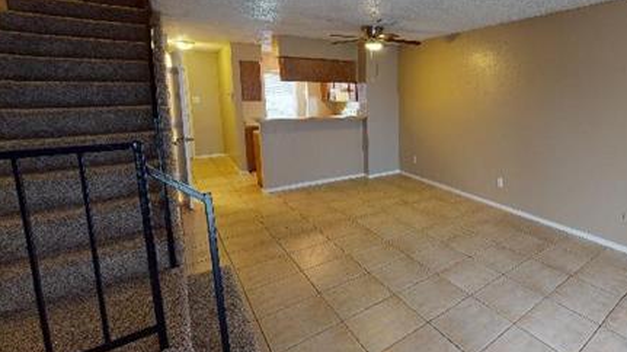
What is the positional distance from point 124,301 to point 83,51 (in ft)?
6.98

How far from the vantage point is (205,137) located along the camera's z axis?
27.3 feet

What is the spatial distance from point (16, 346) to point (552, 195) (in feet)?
11.8

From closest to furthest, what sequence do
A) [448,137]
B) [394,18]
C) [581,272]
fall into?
[581,272] < [394,18] < [448,137]

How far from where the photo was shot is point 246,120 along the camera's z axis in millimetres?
6778

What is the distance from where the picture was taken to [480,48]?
3.83 metres

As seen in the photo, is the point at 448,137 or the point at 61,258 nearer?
the point at 61,258

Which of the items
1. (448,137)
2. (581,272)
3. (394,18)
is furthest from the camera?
(448,137)

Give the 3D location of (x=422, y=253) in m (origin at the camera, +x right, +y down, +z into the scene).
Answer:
(1.04, 0.67, 3.22)

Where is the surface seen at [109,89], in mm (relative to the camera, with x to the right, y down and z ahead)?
(-1192, -659, 3371)

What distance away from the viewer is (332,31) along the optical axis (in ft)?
15.6

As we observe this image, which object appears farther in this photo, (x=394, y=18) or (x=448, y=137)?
(x=448, y=137)

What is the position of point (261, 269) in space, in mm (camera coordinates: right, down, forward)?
(-219, 714, 3507)

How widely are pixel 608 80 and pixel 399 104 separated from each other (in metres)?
3.30

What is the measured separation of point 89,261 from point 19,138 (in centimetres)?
105

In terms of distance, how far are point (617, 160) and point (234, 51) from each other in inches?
214

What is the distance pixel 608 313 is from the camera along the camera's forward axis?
6.52ft

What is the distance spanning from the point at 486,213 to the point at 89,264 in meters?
3.20

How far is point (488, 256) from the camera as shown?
9.72ft

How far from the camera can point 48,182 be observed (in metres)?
2.75

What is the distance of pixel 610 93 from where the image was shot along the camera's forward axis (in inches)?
97.2

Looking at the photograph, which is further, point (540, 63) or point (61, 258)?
point (540, 63)

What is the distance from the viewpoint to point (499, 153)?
149 inches
